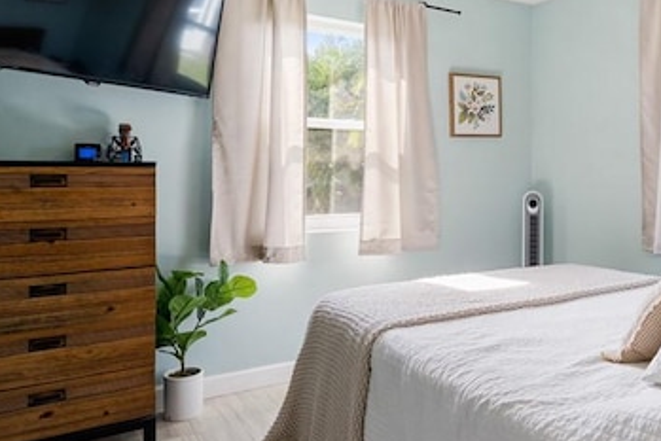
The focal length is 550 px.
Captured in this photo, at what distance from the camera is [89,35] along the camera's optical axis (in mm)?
2526

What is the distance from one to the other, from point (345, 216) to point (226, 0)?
141 centimetres

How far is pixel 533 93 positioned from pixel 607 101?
2.32 feet

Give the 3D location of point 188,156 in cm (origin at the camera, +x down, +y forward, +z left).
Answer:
(-35, 310, 72)

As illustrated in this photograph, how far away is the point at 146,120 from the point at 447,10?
79.2 inches

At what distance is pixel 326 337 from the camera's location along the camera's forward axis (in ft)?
6.88

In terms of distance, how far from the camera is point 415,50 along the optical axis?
3440 millimetres

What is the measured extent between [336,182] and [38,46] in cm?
168

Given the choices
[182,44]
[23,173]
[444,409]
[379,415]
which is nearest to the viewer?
[444,409]

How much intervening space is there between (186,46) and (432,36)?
1.62 metres

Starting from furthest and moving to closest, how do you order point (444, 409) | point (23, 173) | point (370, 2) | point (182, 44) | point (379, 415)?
point (370, 2) > point (182, 44) > point (23, 173) > point (379, 415) > point (444, 409)

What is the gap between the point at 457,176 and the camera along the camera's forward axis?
374 centimetres

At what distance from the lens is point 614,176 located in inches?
128

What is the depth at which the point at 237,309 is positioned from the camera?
3237 millimetres

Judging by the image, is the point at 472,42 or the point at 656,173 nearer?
the point at 656,173

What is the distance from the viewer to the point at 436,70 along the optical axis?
11.9ft

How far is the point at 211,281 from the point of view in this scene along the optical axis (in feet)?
10.4

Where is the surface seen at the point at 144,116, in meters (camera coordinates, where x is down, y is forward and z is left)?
(-0.54, 3.00, 0.91)

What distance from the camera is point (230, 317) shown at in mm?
3230

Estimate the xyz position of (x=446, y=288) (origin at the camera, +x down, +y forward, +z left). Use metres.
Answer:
(0.29, 2.34, -0.50)

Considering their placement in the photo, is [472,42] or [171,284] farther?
[472,42]

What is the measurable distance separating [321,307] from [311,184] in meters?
1.34

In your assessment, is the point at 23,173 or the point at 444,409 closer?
the point at 444,409
